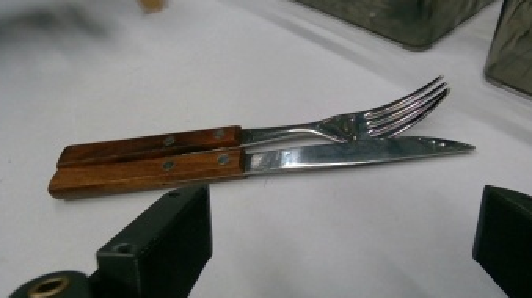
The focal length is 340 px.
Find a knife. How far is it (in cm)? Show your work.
Position in the image: (80, 181)
Opposite edges: (48, 184), (449, 141)
Apparent size = √((449 - 48)² + (184 - 141)²) = 403 px
Physical size ≈ 19.2 cm
Depth = focal length · physical size / apparent size = 340 · 19.2 / 403 = 16.2 cm
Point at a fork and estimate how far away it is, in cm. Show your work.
Position in the image: (383, 121)
Opposite edges: (112, 163), (438, 103)
Apparent size = √((438 - 112)² + (163 - 103)²) = 331 px
Physical size ≈ 16.4 cm
Depth = focal length · physical size / apparent size = 340 · 16.4 / 331 = 16.8 cm
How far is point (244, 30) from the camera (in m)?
0.26
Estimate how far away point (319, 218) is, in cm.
14.4
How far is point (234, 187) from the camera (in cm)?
16.2
